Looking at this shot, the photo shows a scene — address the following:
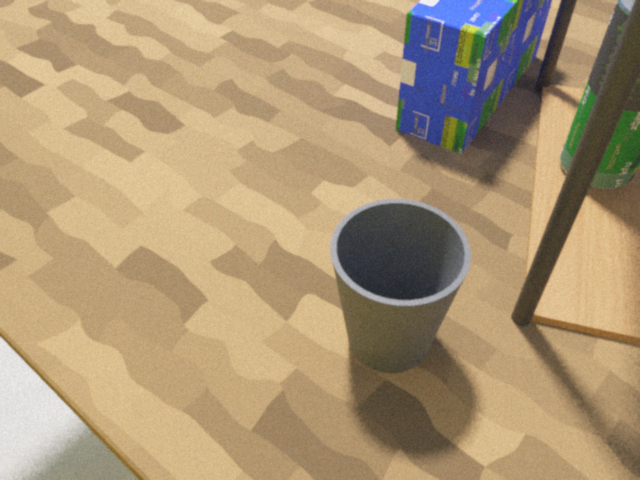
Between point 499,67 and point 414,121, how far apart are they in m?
0.07

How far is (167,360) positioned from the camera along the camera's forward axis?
14.07 inches

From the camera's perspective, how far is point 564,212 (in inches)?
11.63

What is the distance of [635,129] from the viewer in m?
0.39

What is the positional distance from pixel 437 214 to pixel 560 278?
119 mm

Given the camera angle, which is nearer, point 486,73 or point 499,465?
point 499,465

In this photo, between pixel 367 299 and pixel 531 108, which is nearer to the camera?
pixel 367 299

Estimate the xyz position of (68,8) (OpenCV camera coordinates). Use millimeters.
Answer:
(-265, -244, 638)

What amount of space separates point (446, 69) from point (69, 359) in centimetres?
31.5

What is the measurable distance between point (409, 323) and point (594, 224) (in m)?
0.19

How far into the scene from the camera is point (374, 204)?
324mm

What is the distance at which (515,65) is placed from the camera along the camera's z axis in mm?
506

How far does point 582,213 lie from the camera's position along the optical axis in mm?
422

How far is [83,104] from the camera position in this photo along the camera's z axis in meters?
0.53

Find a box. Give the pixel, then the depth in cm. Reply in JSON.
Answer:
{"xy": [463, 64], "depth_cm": 42.1}

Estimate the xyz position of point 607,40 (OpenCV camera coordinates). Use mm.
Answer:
(177, -123, 373)

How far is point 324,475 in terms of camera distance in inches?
12.27
